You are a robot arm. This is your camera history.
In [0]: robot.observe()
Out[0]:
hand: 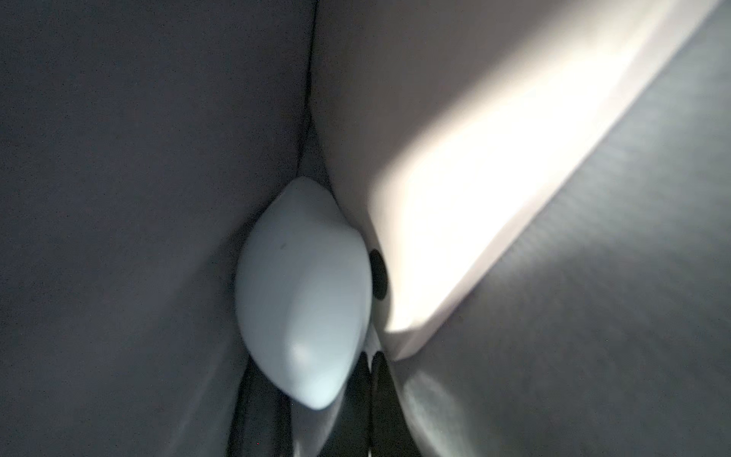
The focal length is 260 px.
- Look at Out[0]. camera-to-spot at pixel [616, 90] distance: 4 cm
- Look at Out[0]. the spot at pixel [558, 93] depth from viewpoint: 4 cm
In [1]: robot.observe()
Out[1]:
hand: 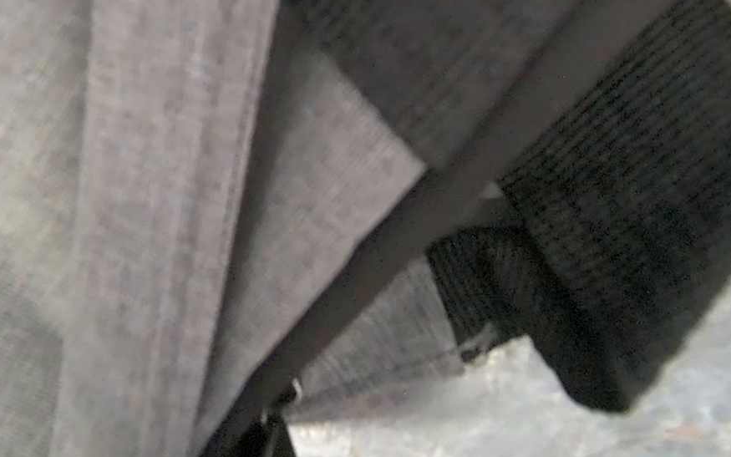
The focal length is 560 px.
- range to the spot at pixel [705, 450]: 12 cm
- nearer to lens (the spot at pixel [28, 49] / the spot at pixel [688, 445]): The spot at pixel [28, 49]
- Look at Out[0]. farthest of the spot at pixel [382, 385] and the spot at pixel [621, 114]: The spot at pixel [382, 385]
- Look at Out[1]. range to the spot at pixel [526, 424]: 11 cm
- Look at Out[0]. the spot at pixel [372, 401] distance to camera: 7 cm
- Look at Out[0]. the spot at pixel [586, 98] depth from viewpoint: 4 cm
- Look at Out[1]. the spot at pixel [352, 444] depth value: 11 cm
